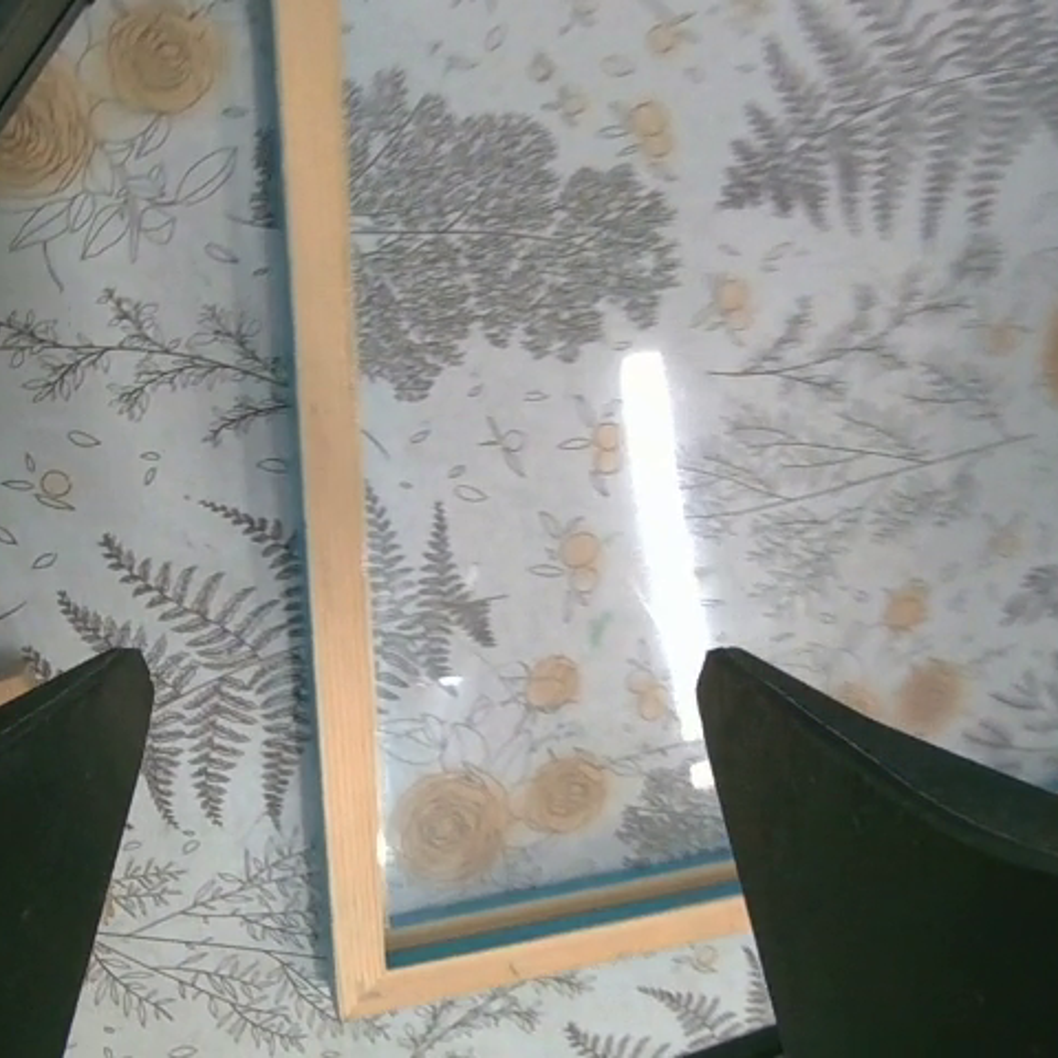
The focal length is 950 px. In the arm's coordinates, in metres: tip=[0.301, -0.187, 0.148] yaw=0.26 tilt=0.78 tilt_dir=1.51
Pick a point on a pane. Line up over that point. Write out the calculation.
Pane: at (752, 225)
Going straight down, the gripper lands at: (300, 545)
Error right in the picture ≈ 0.146 m
Error up in the picture ≈ 0.097 m
Picture right, in the arm's axes = (cos(yaw), sin(yaw)) = (cos(0.26), sin(0.26)) = (0.966, 0.257)
Picture up, in the arm's axes = (-sin(yaw), cos(yaw)) = (-0.257, 0.966)
Move = error right * picture right + error up * picture up = 0.146 * (0.966, 0.257) + 0.097 * (-0.257, 0.966) = (0.116, 0.131) m
Target = tip + move = (0.301, -0.187) + (0.116, 0.131) = (0.417, -0.056) m
Length of the move = sqrt(0.116^2 + 0.131^2) = 0.175 m
Lined up before moving (within 0.02 m)? 0.175 >= 0.02, so no
